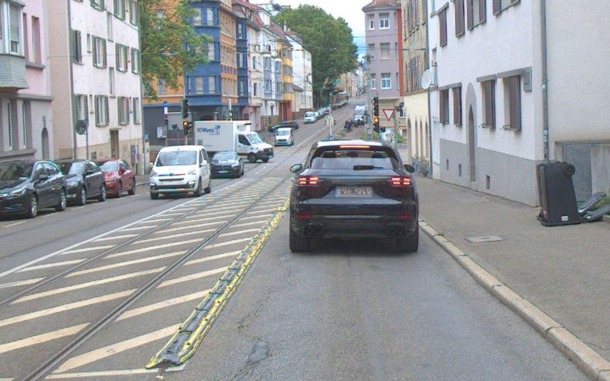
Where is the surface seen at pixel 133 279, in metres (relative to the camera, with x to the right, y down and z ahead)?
(-2.17, 1.08, 12.16)

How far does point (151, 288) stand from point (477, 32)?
1862 cm

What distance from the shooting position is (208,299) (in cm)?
1003

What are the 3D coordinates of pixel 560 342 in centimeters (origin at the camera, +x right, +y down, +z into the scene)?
(205, 116, 748)

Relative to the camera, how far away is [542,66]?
20.2 m

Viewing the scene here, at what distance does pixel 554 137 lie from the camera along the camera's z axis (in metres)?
20.4

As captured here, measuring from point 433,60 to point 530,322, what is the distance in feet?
109

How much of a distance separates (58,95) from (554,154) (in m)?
29.1

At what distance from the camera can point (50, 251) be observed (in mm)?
16126

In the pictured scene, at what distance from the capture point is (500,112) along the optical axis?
24.5 metres

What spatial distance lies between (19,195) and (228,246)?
1084 centimetres

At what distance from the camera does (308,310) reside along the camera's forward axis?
9361 mm

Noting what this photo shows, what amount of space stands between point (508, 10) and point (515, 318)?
15.3 meters

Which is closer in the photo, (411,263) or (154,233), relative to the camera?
(411,263)

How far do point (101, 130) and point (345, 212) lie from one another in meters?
37.9

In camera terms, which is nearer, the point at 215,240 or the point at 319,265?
the point at 319,265

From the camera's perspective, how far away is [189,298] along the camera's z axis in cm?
1031

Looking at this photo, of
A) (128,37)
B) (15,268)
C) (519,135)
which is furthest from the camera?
(128,37)

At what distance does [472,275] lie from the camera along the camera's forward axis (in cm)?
1193

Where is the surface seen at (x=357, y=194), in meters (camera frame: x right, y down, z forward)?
(0.75, 0.06, 13.35)

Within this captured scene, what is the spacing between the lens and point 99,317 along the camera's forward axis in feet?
31.1

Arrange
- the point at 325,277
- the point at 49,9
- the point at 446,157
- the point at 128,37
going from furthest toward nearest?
the point at 128,37
the point at 49,9
the point at 446,157
the point at 325,277

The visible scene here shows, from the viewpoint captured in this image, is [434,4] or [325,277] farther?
[434,4]
